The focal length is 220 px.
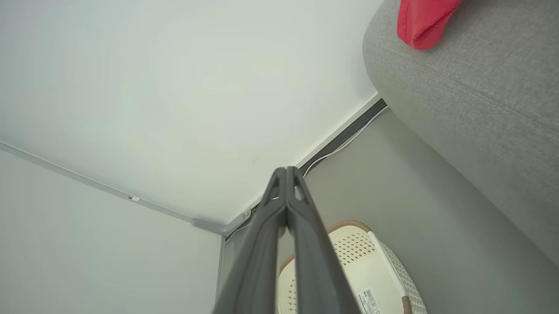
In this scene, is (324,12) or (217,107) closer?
(324,12)

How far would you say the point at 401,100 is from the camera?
313 mm

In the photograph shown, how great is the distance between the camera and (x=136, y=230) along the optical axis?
0.699m

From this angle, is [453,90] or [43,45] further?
[43,45]

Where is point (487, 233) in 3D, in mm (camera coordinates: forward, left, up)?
(337, -336, -126)

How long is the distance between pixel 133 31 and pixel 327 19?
0.433 meters

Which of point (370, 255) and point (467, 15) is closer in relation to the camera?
point (467, 15)

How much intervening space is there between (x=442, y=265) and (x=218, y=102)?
60.6cm

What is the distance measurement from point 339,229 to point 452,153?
0.231 m

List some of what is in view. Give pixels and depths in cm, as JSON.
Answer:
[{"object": "basket", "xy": [366, 257], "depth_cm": 45.5}]

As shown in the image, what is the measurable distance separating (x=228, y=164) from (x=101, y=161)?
1.281 feet

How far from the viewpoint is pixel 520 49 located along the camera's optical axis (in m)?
0.148

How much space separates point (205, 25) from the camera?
1.556 feet

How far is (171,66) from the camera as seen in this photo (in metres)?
0.519

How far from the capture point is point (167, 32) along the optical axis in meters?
0.473

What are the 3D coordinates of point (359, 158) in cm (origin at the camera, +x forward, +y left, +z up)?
(63.0, -23.2, -1.0)

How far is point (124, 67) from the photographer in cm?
50.5

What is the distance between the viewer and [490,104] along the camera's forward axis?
0.169m
